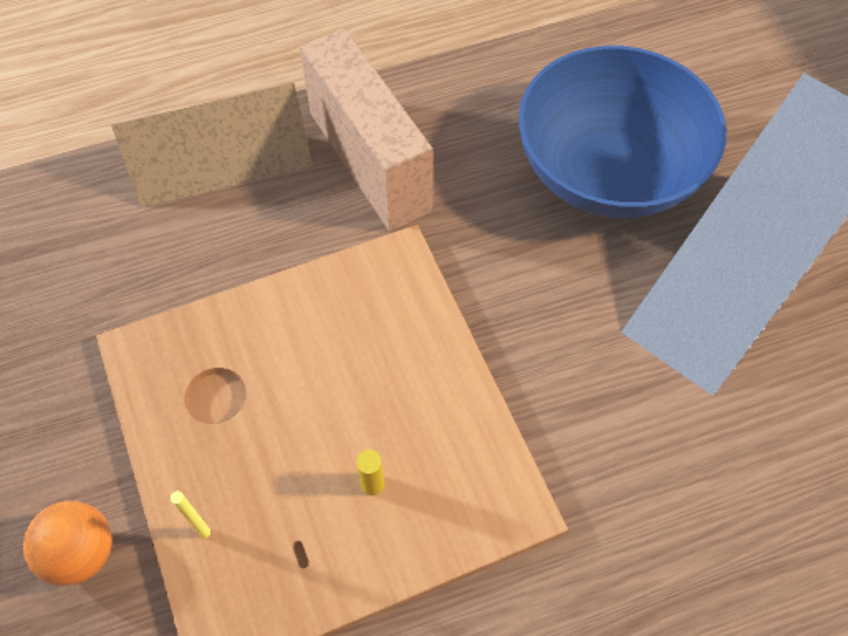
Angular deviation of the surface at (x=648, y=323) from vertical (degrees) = 56
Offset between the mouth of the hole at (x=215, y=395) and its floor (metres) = 0.008
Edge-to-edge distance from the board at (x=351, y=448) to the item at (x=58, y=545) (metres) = 0.019
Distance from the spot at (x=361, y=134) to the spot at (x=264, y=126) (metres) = 0.082
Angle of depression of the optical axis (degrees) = 62
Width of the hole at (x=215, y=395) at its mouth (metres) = 0.035
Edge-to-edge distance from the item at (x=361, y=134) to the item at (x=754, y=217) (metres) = 0.145
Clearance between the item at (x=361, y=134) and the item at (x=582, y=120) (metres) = 0.059
